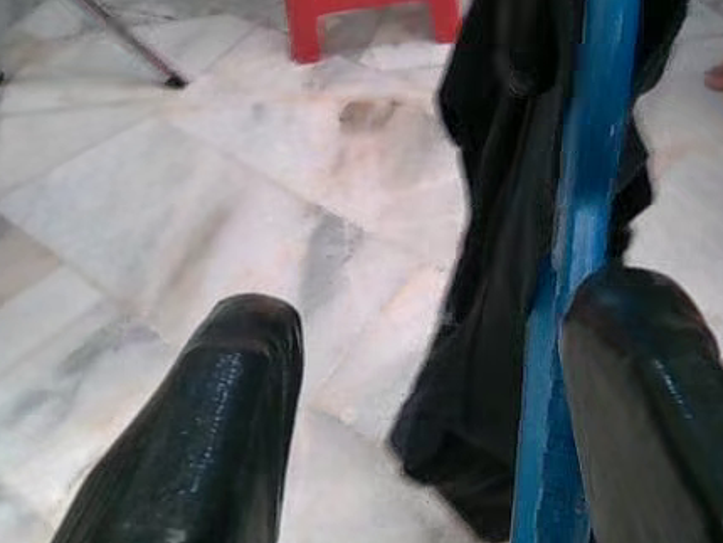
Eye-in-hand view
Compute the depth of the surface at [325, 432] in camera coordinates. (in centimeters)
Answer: about 88.0 cm
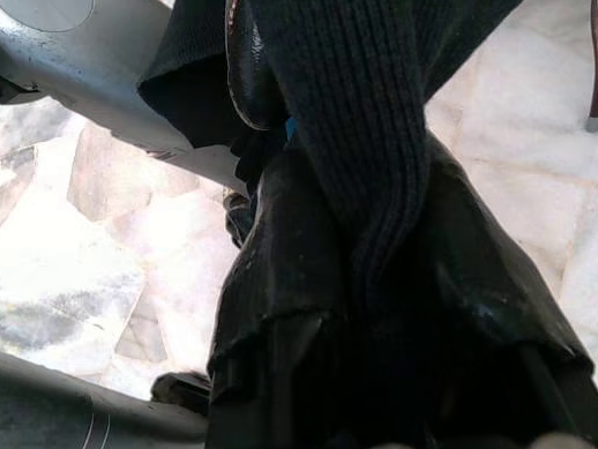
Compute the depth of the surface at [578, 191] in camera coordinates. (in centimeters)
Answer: about 83.2 cm
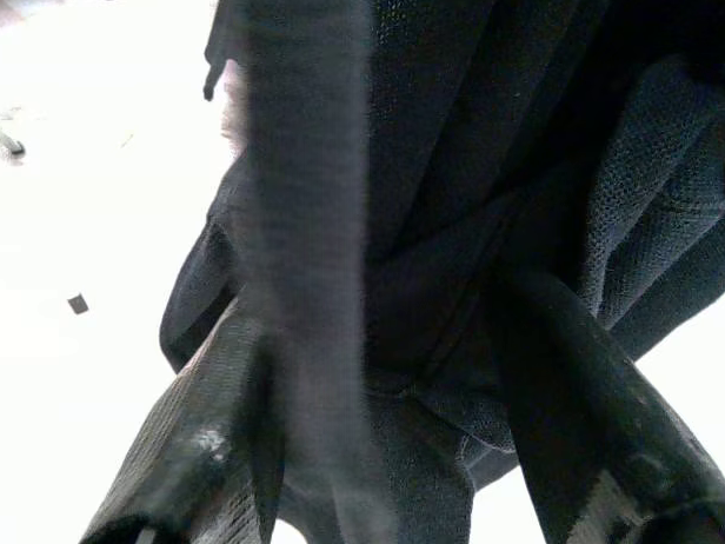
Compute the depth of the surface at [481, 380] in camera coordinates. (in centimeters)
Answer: about 11.0 cm
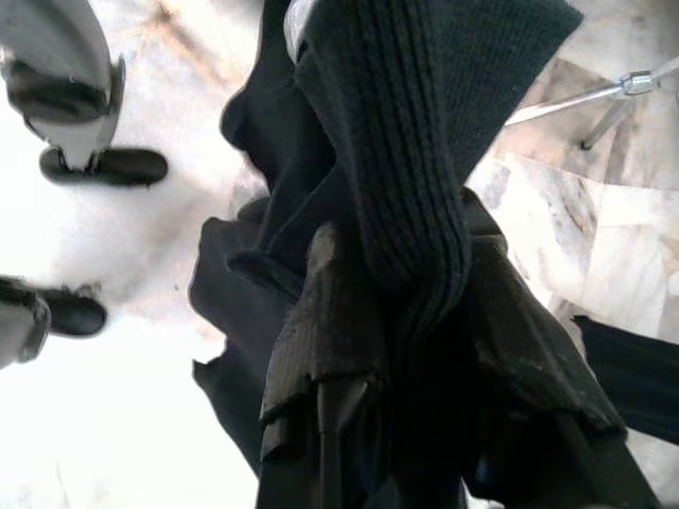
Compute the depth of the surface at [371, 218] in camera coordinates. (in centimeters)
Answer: about 6.3 cm
